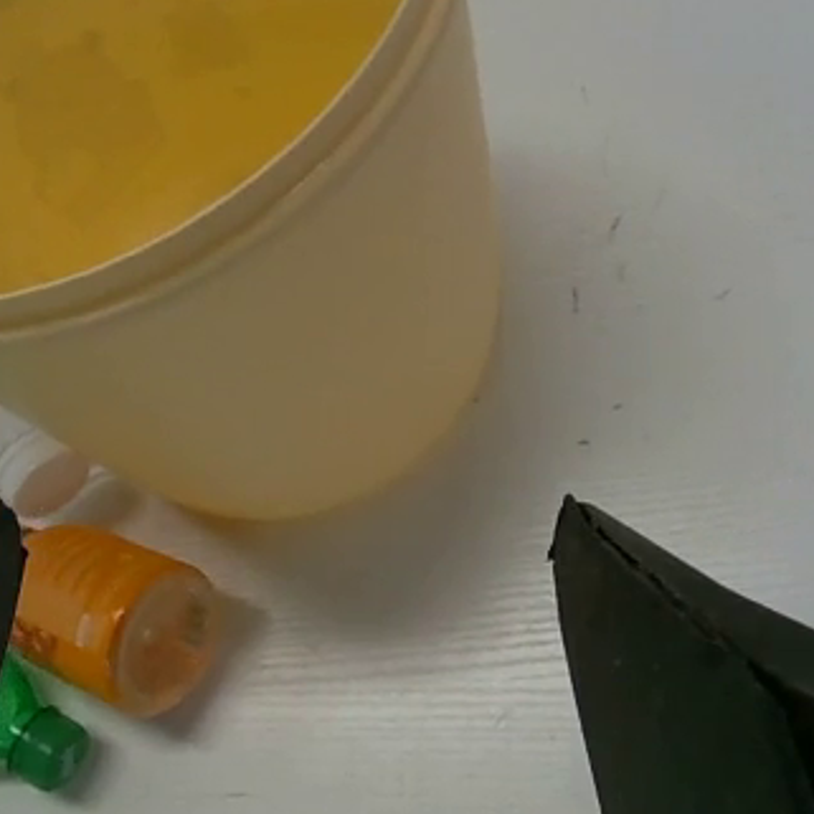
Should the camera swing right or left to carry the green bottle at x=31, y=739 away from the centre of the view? Right
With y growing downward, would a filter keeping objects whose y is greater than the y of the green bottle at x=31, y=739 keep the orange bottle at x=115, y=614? No
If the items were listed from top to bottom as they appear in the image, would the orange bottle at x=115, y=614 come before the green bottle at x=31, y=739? Yes
